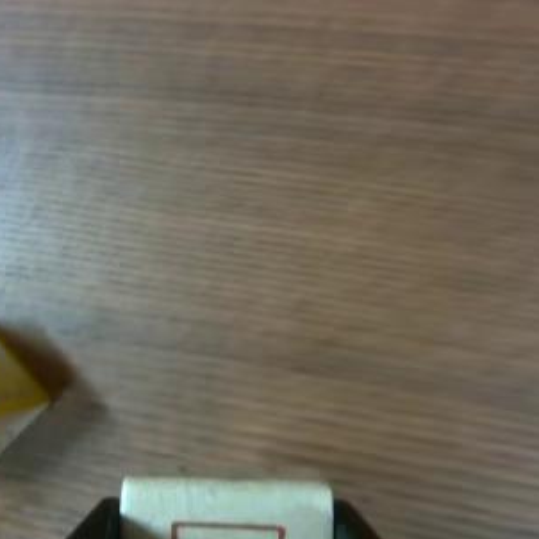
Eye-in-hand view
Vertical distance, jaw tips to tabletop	0.043 m
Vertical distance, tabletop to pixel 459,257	0.000 m
